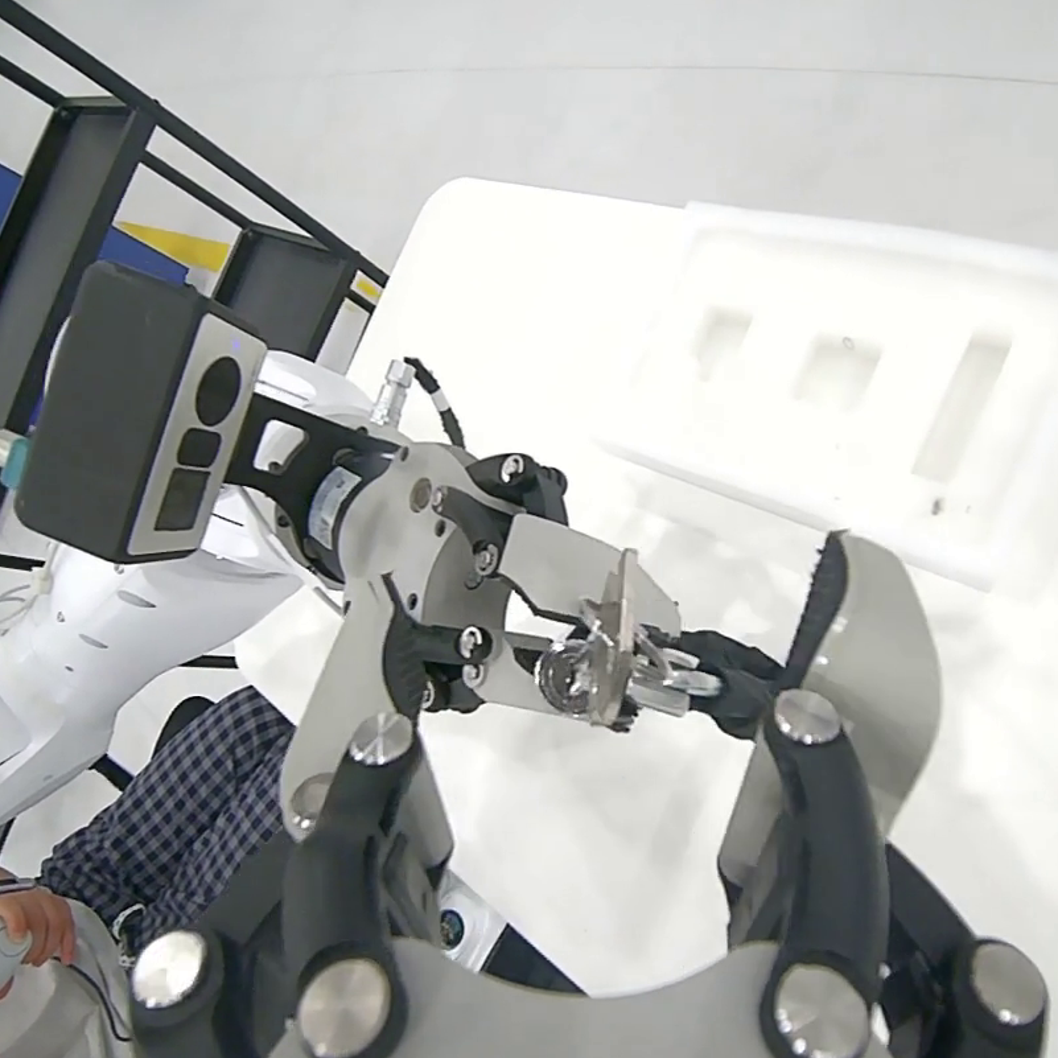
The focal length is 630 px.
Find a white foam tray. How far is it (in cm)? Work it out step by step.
Location: (880, 381)
Edge pixels: (804, 521), (911, 230)
Span in the image = sqrt((911 - 804)**2 + (521 - 230)**2) = 310 px
True span ~ 20.9 cm
Distance from the camera = focal length * true span / span in the image = 630 * 20.9 / 310 = 42.5 cm
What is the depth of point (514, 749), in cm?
52.9
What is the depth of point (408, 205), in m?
1.654
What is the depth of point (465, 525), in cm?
18.5
